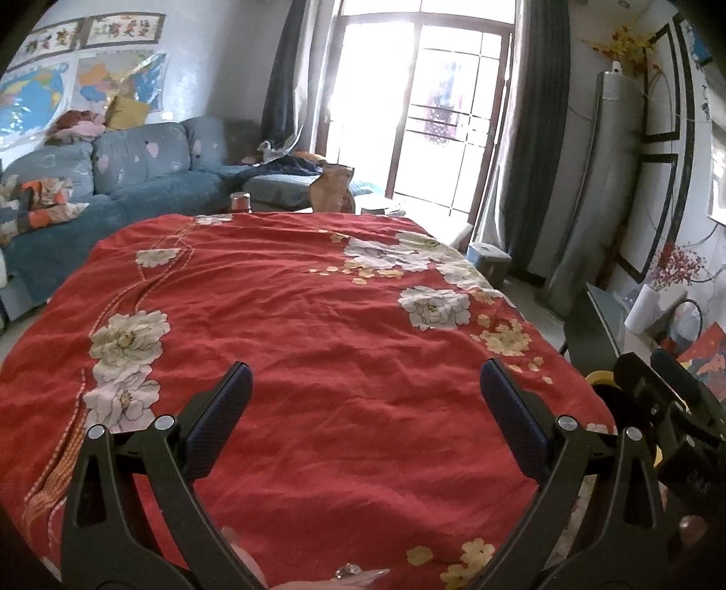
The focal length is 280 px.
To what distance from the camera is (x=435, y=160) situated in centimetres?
219.5

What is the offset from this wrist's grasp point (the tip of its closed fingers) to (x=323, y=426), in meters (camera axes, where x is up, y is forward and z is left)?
(-0.079, 0.079, 0.033)

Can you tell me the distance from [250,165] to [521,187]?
2.13 m

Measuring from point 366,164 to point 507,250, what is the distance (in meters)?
1.51

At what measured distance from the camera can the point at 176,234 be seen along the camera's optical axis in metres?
0.50

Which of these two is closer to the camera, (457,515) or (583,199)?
(457,515)

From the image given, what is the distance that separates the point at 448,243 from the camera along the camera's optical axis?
1.18 meters

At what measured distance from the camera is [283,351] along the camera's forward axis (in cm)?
27.9

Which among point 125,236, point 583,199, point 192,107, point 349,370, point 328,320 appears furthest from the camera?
point 192,107

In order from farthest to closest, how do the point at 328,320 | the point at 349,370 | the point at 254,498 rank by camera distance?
the point at 328,320 → the point at 349,370 → the point at 254,498

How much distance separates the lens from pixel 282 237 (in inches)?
21.25

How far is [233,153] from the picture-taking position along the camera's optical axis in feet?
7.69

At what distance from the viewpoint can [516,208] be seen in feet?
5.47

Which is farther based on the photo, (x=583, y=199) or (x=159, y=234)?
(x=583, y=199)

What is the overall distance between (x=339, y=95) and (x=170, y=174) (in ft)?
5.67

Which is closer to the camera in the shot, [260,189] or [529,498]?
[529,498]

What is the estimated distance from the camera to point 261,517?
130mm

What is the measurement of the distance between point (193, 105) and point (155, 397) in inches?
120.56

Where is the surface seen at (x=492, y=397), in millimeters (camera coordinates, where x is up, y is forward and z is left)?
(-42, 95, -51)

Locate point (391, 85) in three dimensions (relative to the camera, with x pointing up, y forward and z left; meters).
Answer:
(1.840, 2.026, -0.254)

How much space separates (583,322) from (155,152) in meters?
3.06

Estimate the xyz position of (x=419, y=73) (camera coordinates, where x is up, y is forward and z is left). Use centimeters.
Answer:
(191.4, 190.7, -50.1)

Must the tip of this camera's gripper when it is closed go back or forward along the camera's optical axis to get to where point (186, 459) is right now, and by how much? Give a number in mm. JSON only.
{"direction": "back", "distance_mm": 76}

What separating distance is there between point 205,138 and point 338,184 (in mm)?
2005

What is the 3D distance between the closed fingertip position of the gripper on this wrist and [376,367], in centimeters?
15.6

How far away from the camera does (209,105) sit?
2147mm

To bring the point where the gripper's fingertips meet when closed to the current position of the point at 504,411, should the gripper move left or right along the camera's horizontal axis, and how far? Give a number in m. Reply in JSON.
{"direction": "right", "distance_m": 0.051}
